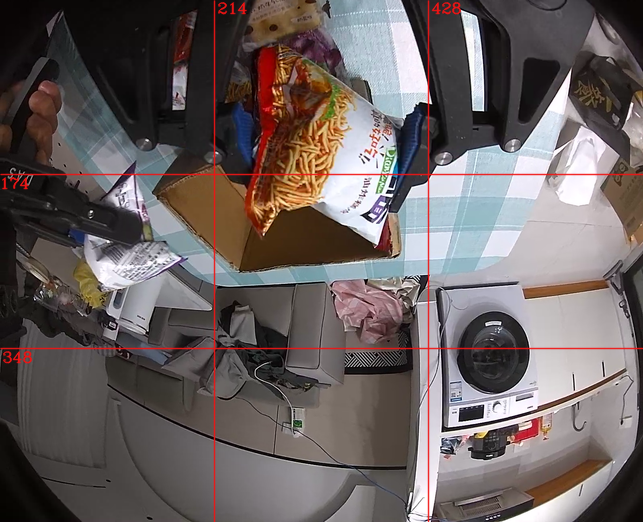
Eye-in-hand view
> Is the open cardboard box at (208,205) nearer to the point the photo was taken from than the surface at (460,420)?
Yes
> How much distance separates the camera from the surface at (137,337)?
The surface at (137,337) sits about 183 centimetres away.
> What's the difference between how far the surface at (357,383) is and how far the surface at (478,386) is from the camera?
by 72 centimetres
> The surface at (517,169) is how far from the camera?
It's about 29 centimetres away.
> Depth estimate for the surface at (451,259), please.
It's 52 centimetres away.
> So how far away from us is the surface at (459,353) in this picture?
Somewhere near 147 centimetres.
